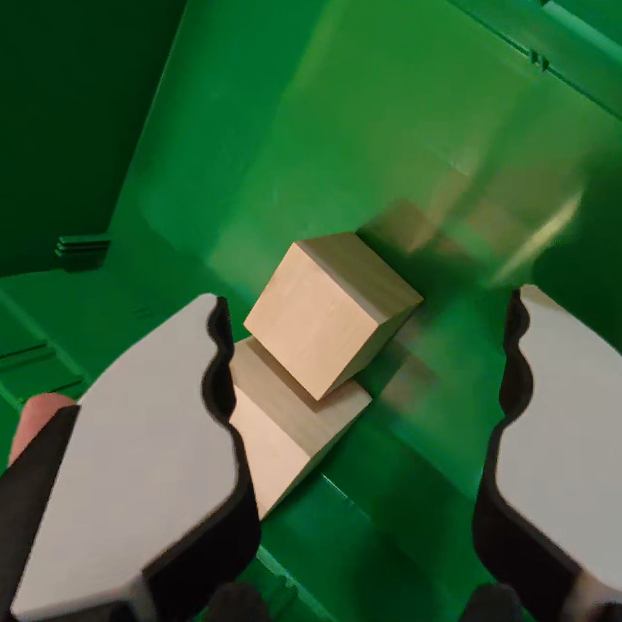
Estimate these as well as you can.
Input: From this vantage point, how far off is pixel 353,485? In cm, please.
Output: 22.5
Input: What depth does the camera see pixel 206,318 at? In cm, please.
Output: 11.5
Input: From the camera, how far is pixel 323,319? In cm, please.
Output: 16.4
Input: Checking: how far is pixel 604,316 from my camera right now? In cm, please.
Output: 15.7
Input: Give the depth of pixel 431,41 relative to the camera. In cm, please.
Output: 16.8
